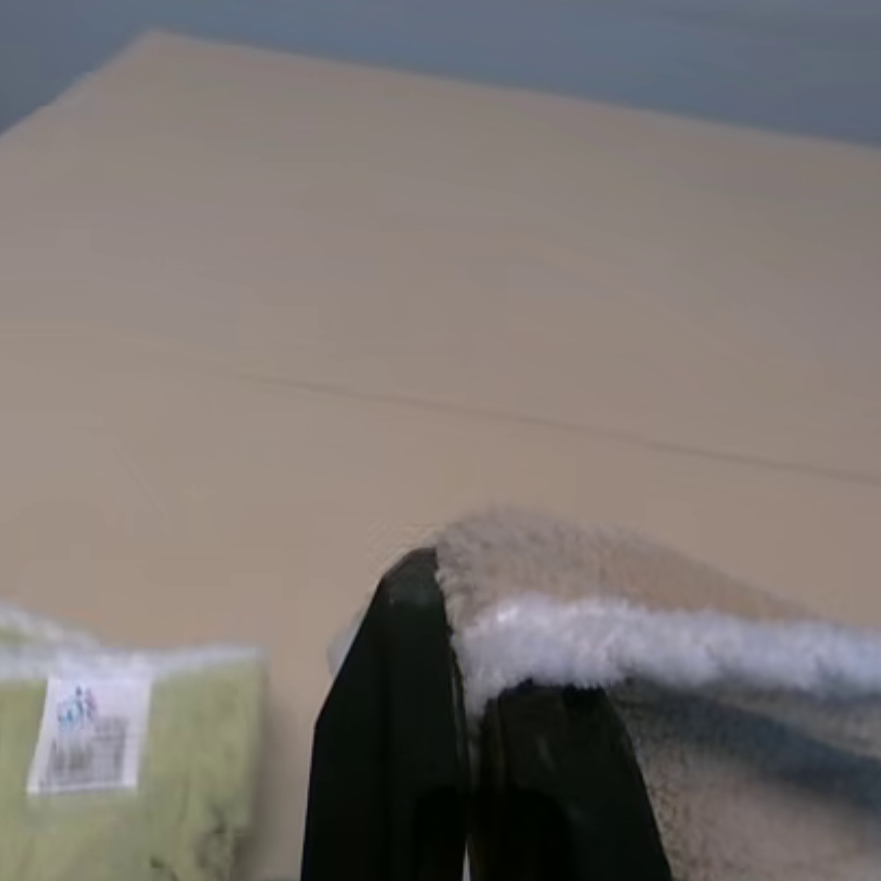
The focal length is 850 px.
Operator: The white tag less wide than 0.05 metres? Return a boolean.
Robot: true
